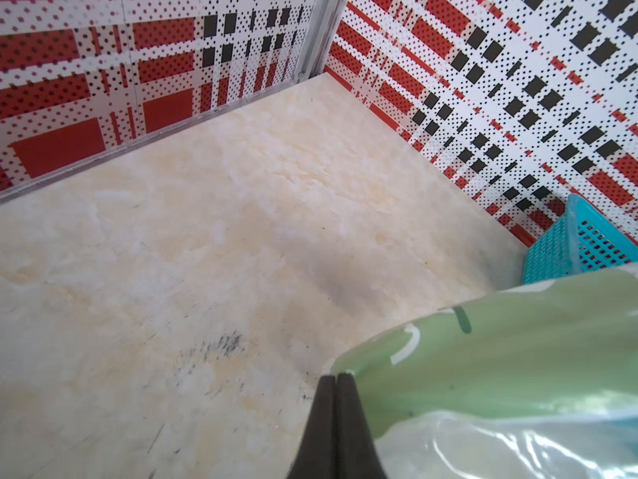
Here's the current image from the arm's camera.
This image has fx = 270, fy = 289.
Which is further into the scene, the point at (460, 99) or the point at (512, 28)?
A. the point at (512, 28)
B. the point at (460, 99)
B

Which lies at a shorter distance from the camera: the point at (59, 81) or the point at (435, 183)?
A. the point at (435, 183)
B. the point at (59, 81)
B

I want to know how far the point at (510, 96) is from the camera.
A. 0.403 m
B. 0.126 m
C. 0.226 m
A

Camera-to-point at (182, 138) range?
A. 0.301 m
B. 0.184 m
A

